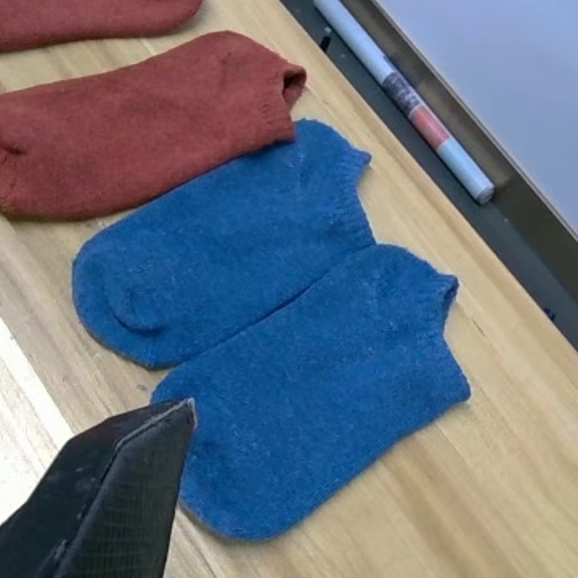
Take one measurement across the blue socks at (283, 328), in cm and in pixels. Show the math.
True size ≈ 17.6 cm
Endpoints: (200, 179), (363, 469)
Apparent size = √((363 - 200)² + (469 - 179)²) = 333 px
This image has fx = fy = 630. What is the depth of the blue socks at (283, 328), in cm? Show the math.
Depth = focal length × true size / apparent size = 630 × 17.6 / 333 = 33.3 cm
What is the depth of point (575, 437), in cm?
34.9
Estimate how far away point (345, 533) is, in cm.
28.4
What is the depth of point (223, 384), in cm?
28.9
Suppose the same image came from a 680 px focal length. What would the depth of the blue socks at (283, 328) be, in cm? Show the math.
Depth = focal length × true size / apparent size = 680 × 17.6 / 333 = 35.9 cm
